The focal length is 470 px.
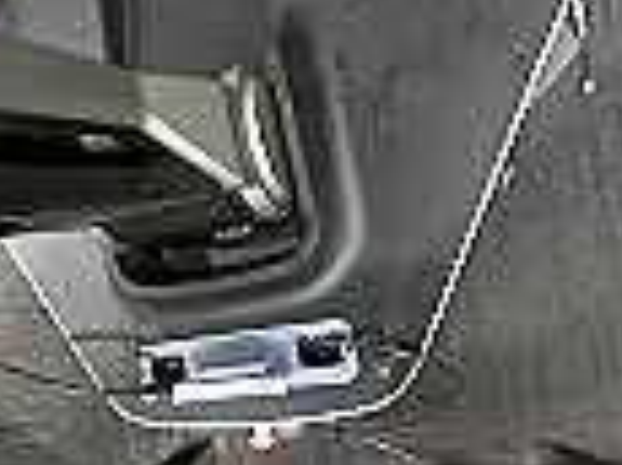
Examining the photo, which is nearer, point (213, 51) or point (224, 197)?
point (224, 197)

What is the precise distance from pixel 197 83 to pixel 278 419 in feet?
0.970

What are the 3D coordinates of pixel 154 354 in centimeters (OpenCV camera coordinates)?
(-15.9, 12.3, 47.3)

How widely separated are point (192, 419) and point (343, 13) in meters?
0.403

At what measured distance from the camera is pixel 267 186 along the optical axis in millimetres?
373

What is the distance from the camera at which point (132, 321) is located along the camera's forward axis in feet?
1.595

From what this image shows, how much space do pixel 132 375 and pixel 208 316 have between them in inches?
4.59

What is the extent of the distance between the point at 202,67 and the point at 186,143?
0.584 feet

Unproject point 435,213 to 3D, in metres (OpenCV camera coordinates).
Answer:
(0.102, -0.016, 0.392)

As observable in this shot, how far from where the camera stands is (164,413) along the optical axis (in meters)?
0.464

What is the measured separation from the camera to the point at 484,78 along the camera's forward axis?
0.378 meters

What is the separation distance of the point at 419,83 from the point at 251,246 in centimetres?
22.4

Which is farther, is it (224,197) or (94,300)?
(94,300)

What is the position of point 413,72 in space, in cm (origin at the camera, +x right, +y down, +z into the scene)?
(8.6, -13.3, 39.7)

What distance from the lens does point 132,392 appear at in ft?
1.510

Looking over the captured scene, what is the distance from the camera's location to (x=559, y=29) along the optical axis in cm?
36.7

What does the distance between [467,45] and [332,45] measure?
4.45 inches

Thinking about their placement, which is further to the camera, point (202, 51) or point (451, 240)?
point (202, 51)

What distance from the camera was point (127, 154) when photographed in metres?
0.355

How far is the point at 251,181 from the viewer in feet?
1.215

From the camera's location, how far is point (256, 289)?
16.78 inches
